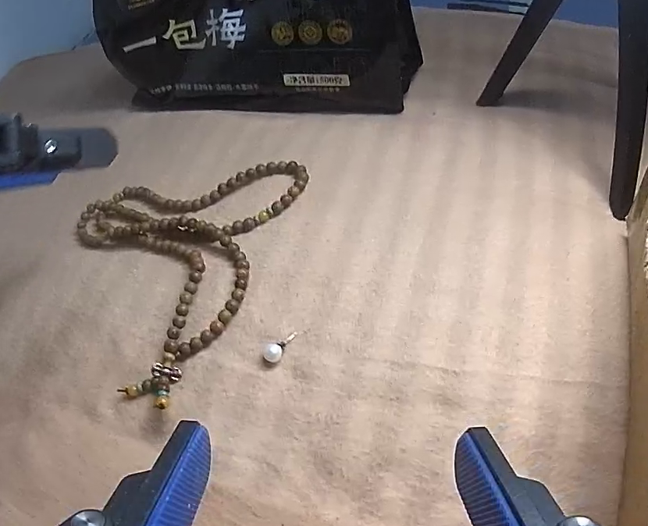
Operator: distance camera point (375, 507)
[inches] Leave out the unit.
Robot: 6.6
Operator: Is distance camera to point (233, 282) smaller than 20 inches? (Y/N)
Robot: Y.
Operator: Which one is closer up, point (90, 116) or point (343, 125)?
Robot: point (343, 125)
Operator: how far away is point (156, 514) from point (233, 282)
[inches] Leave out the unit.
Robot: 6.9
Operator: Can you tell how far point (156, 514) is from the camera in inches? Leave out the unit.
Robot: 2.9
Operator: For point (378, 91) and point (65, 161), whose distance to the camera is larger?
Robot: point (378, 91)
